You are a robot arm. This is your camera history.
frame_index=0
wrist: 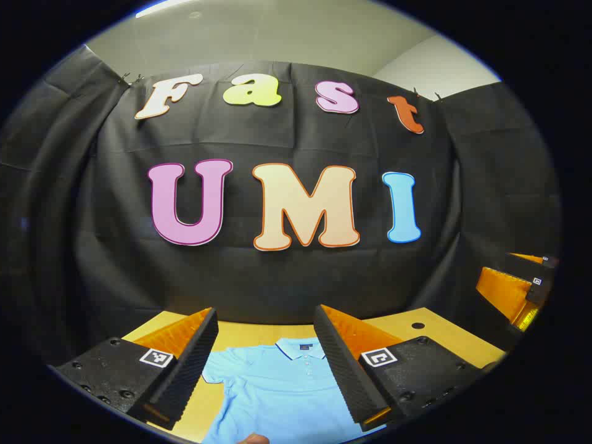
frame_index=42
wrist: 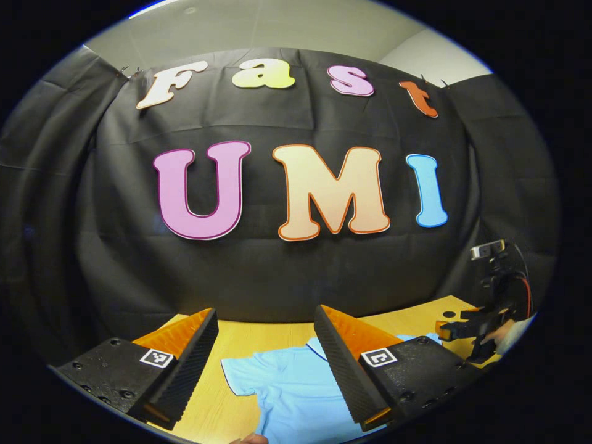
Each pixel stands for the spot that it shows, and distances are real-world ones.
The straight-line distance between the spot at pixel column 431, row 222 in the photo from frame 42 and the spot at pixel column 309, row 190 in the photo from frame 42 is 0.452 m.
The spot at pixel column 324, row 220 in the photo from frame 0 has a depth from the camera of 0.615 m.
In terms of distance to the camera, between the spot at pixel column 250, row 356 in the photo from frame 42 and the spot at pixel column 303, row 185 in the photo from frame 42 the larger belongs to the spot at pixel column 303, row 185 in the photo from frame 42.
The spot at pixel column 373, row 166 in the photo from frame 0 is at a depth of 0.660 m.
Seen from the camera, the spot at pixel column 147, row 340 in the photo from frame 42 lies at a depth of 0.065 m.
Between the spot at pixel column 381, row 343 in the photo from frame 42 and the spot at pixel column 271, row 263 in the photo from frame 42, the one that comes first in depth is the spot at pixel column 381, row 343 in the photo from frame 42.
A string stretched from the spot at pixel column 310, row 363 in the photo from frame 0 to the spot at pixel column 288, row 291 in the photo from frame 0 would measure 0.275 m.
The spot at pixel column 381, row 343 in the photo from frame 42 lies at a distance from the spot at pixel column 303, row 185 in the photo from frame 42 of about 0.492 m.
